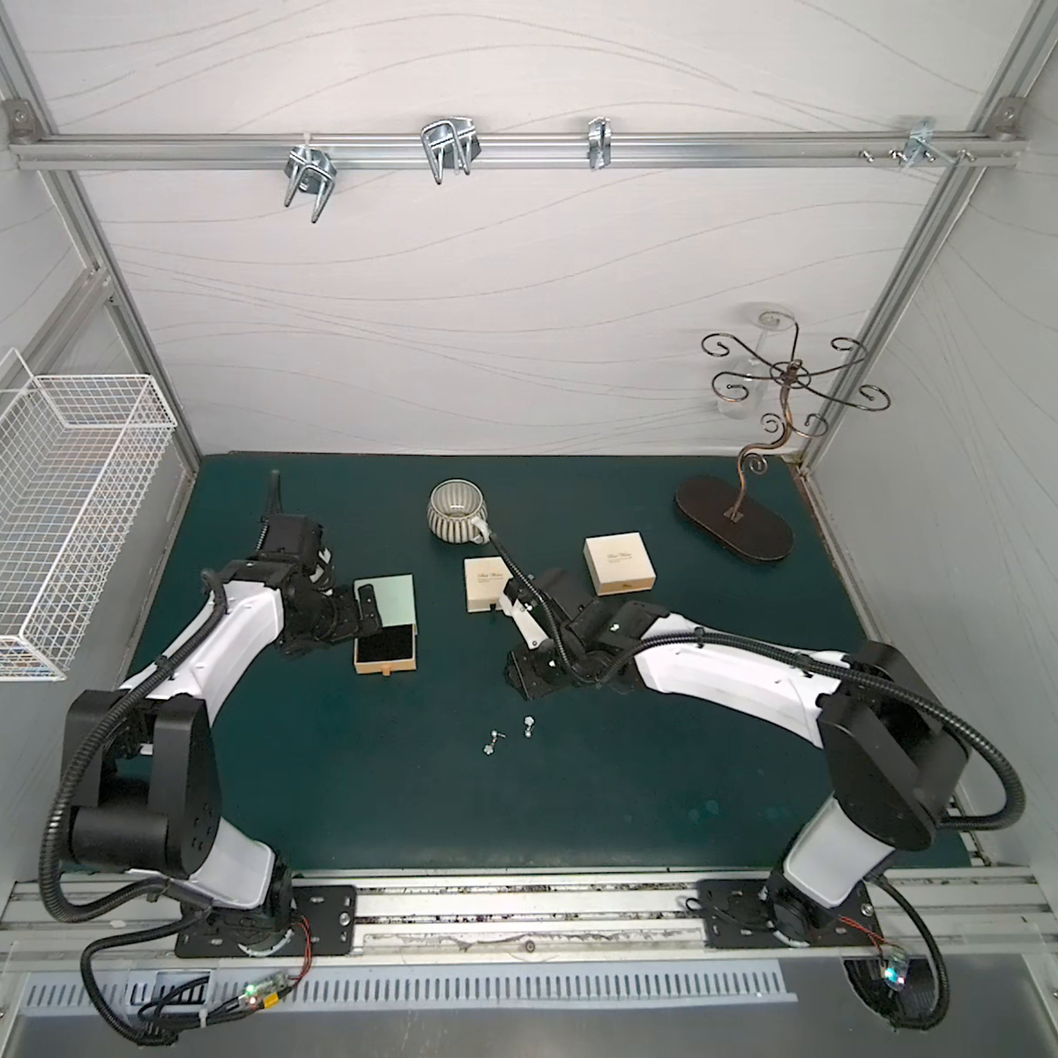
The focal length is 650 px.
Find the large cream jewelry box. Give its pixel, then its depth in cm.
(618, 564), 104.7 cm
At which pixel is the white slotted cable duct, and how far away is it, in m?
(547, 987), 0.714 m
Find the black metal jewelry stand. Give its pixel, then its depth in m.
(717, 507), 1.136 m
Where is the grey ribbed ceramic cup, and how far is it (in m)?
(463, 517), 1.055 m
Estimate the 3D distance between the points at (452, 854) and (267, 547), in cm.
44.1
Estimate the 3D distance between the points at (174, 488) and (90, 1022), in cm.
80.9
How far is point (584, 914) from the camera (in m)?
0.764
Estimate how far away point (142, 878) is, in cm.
46.6
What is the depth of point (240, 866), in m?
0.596
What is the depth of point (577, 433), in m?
1.211
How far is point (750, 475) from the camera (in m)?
1.063
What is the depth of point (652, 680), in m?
0.619
